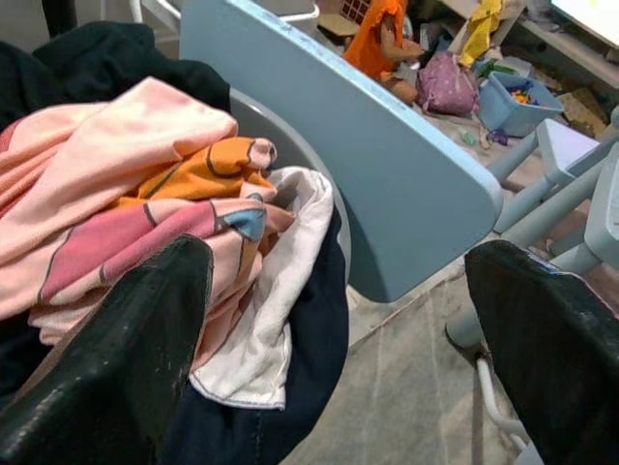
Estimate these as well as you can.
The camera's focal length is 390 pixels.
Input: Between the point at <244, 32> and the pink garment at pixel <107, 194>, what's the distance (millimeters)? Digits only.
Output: 274
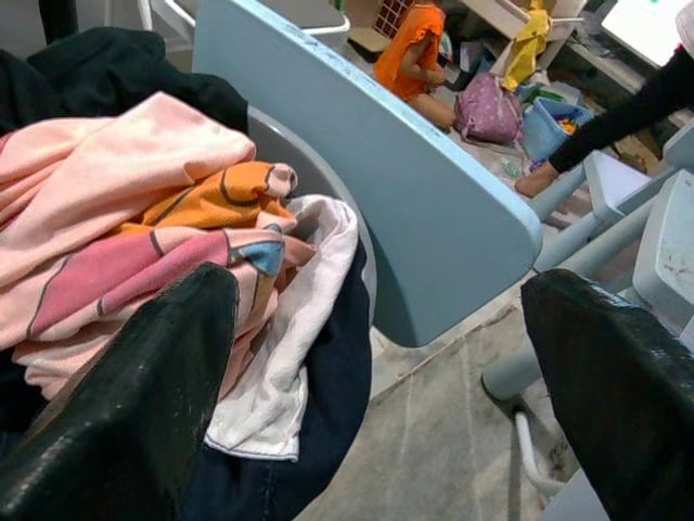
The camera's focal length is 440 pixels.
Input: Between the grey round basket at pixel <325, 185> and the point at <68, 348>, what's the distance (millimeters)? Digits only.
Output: 246
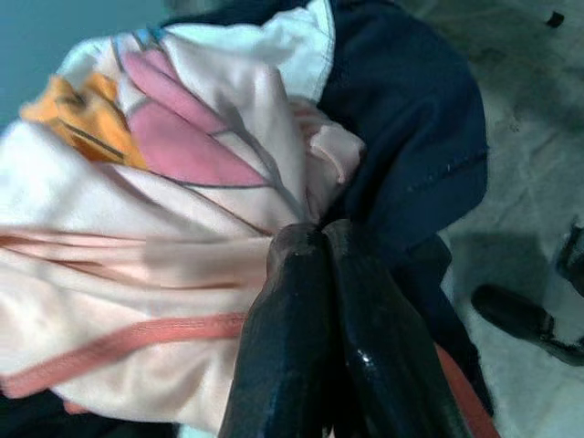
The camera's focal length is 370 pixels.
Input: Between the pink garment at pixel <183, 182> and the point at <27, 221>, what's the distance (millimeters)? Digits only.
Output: 52
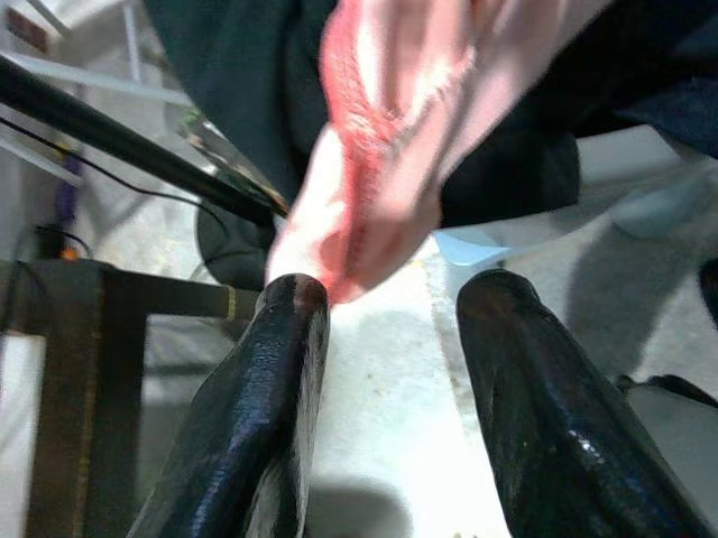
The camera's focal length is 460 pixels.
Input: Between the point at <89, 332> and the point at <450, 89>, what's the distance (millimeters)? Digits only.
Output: 402
